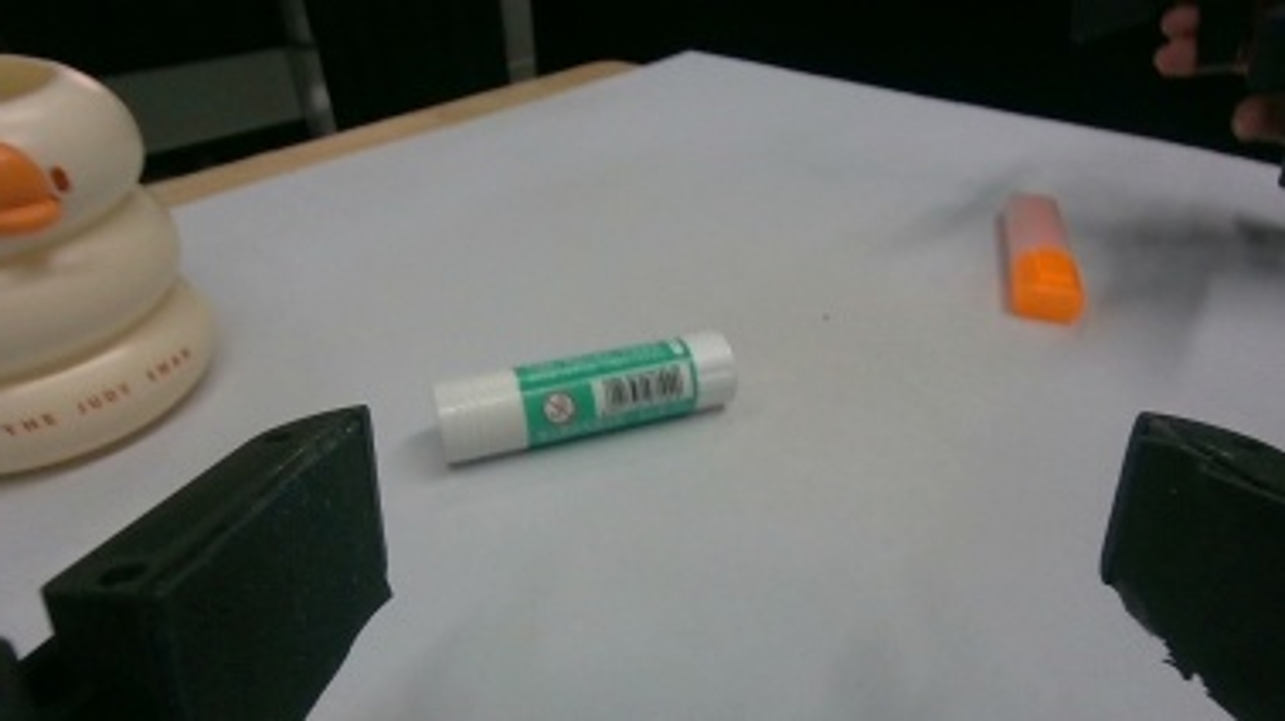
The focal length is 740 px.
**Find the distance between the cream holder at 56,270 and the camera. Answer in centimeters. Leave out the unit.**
19.8

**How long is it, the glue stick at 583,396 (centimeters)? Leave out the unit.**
9.3

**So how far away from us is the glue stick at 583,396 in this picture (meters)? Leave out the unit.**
0.228

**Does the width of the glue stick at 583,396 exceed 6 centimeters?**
no

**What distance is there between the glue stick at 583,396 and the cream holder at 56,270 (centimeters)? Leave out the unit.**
14.6

